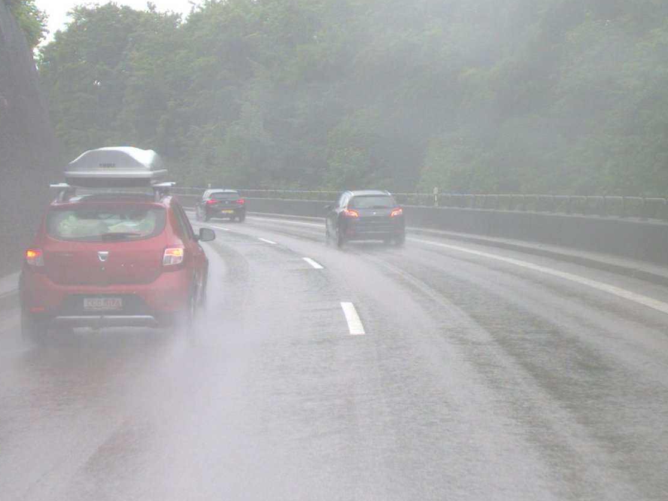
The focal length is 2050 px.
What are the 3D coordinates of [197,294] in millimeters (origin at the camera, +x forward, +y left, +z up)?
(18840, 1256, -404)

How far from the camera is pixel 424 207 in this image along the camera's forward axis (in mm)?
52572

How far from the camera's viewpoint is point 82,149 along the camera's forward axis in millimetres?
19022

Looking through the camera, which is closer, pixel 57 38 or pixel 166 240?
pixel 166 240

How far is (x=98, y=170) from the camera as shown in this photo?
19.0 meters

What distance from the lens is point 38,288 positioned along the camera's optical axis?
18807 millimetres

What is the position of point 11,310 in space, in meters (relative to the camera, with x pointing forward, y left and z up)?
(18.73, 2.94, -0.54)

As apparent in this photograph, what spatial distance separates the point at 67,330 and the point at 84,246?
0.78 metres

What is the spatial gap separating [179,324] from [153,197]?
136 centimetres

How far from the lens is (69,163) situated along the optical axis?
18983 millimetres

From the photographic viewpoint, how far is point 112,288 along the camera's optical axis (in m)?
18.8

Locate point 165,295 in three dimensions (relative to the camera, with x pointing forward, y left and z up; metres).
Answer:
(18.81, 1.54, -0.41)

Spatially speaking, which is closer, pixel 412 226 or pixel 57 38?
pixel 412 226

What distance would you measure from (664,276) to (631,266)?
3.65m

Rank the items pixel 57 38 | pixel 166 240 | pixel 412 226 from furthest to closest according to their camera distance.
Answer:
pixel 57 38
pixel 412 226
pixel 166 240

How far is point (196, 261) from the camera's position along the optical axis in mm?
18909

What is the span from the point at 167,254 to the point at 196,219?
4.66 ft

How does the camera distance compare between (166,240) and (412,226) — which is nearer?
(166,240)

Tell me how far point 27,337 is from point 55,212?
3.93 ft

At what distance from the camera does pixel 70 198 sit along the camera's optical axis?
18.9 meters

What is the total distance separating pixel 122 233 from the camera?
1890 centimetres

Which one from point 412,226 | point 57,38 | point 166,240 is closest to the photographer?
point 166,240

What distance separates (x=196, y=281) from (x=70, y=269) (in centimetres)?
116
